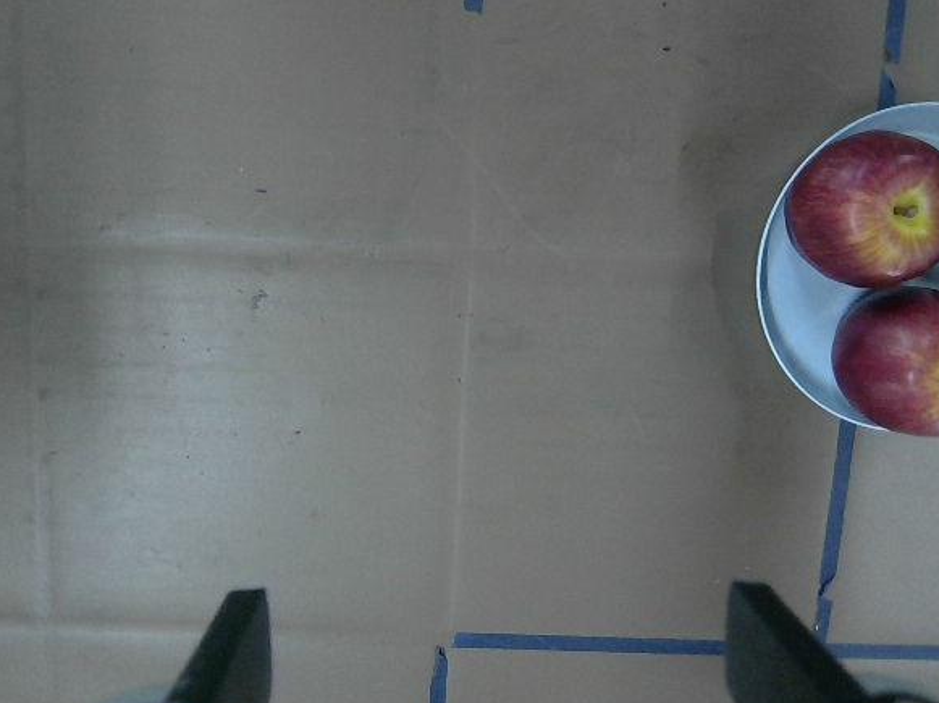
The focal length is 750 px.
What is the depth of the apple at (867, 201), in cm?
37.3
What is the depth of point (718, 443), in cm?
44.8
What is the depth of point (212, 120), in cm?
41.6
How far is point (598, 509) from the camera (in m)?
0.453
